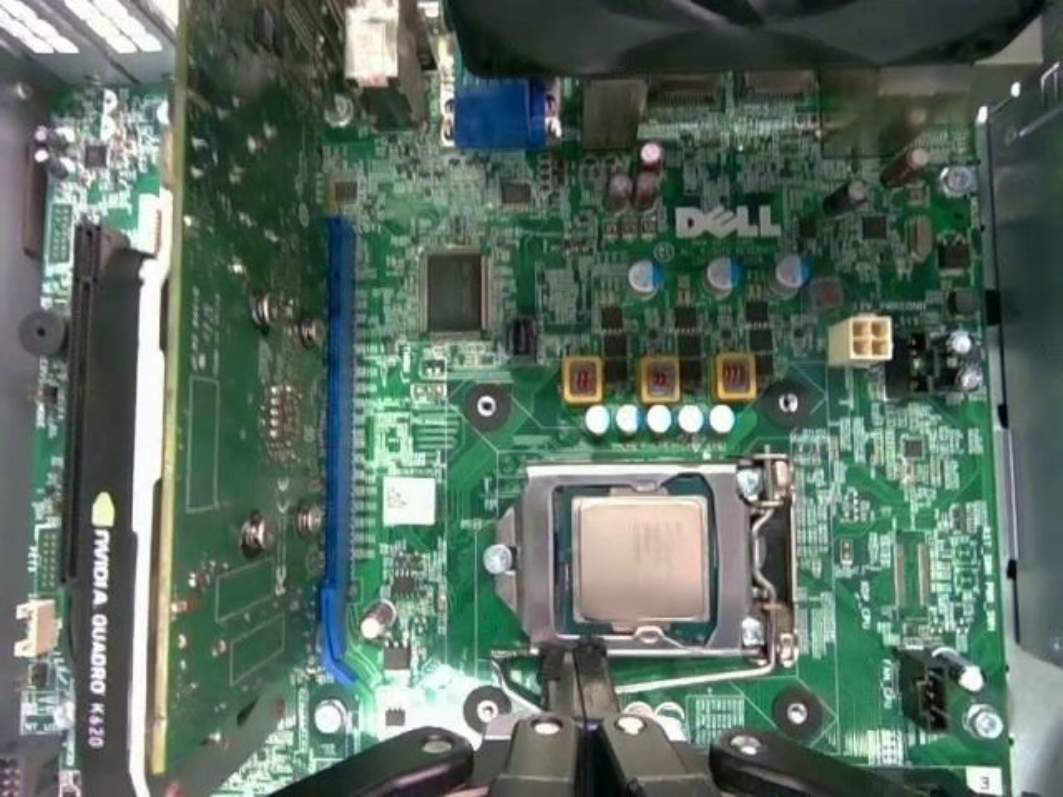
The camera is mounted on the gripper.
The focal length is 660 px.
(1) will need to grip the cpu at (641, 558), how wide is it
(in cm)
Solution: 3.2 centimeters
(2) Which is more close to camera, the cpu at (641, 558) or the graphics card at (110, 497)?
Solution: the graphics card
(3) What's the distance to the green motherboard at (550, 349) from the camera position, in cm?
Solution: 16.6 centimeters
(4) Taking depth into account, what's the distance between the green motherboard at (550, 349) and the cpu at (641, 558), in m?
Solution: 0.056 meters
